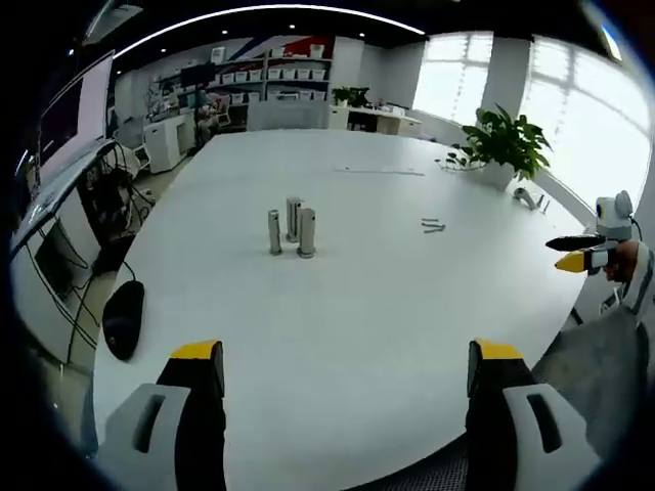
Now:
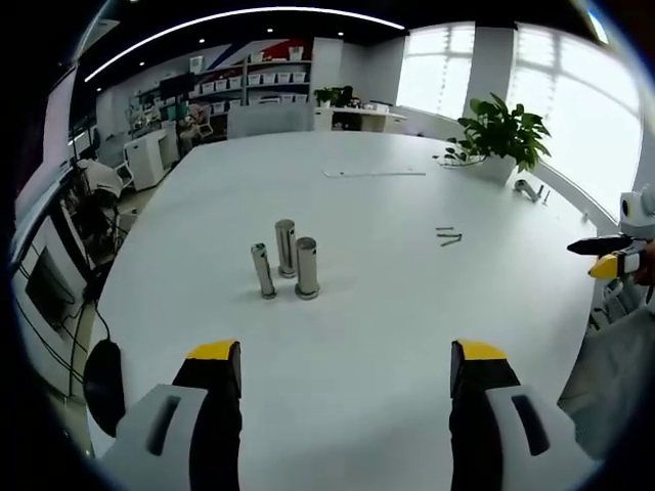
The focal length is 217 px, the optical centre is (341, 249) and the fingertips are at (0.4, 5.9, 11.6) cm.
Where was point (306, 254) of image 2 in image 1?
[307, 220]
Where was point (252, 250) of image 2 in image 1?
[268, 213]
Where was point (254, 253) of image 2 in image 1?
[269, 216]
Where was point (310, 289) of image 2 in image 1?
[308, 250]
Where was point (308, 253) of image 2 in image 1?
[309, 219]
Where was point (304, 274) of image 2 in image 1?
[304, 238]
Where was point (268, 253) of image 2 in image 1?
[280, 219]
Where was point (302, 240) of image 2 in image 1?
[305, 210]
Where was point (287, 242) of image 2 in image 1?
[294, 213]
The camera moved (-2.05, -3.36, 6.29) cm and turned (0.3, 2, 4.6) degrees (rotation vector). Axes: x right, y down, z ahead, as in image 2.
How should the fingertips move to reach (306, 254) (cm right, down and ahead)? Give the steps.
In image 1: (307, 220)
Lens distortion: small
With the camera's turn undone = (307, 220) rotated by (-0.3, -2, -4.6) degrees = (297, 224)
Shift in y = 224 - 254 = -30 px
Pixels from centre = 224 - 249 = -25 px
Depth = (focal length × move down - pixels from centre × move ahead) / shift = (217 × (-3.36) - (-25) × 6.29) / (-30) = (-729.12 - (-157.25)) / (-30) = -571.87 / (-30) = 19.1 cm
Right of the camera = (x - centre x) × depth / focal length = (306 - 341) × 19.1 / 217 = -3.1 cm
Down from the camera = (y - centre y) × depth / focal length = (254 - 249) × 19.1 / 217 = 0.4 cm
Offset = (right, down, depth) - fingertips = (-3.1, 0.4, 19.1) - (0.4, 5.9, 11.6) = (-3.5, -5.5, 7.5) cm
Between the fingers? no
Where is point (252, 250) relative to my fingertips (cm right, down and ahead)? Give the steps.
In image 1: (268, 213)
Lens distortion: small
With the camera's turn undone = (268, 213) rotated by (-0.3, -2, -4.6) degrees = (257, 220)
Shift in y = 220 - 250 = -30 px
Pixels from centre = 220 - 249 = -29 px
Depth = (focal length × move down - pixels from centre × move ahead) / shift = (217 × (-3.36) - (-29) × 6.29) / (-30) = (-729.12 - (-182.41)) / (-30) = -546.71 / (-30) = 18.2 cm
Right of the camera ≈ -8.0 cm
Down from the camera ≈ 0.0 cm
Offset = (right, down, depth) - fingertips = (-8.0, 0.0, 18.2) - (0.4, 5.9, 11.6) = (-8.4, -5.9, 6.6) cm
Between the fingers? no
